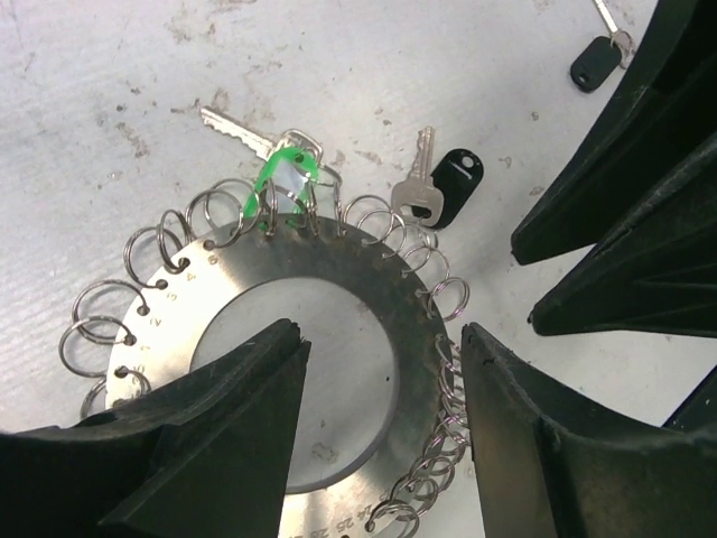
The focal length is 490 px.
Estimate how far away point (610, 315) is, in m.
0.156
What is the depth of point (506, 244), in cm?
25.5
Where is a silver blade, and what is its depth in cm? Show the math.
Pixel: (215, 120)
Edges: (201, 110), (271, 153)
Size in the image = √((271 - 201)² + (153 - 110)²) = 82 px
Real size ≈ 3.2 cm
Distance = focal length · real size / size in the image = 490 · 3.2 / 82 = 19.1 cm
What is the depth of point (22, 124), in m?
0.173
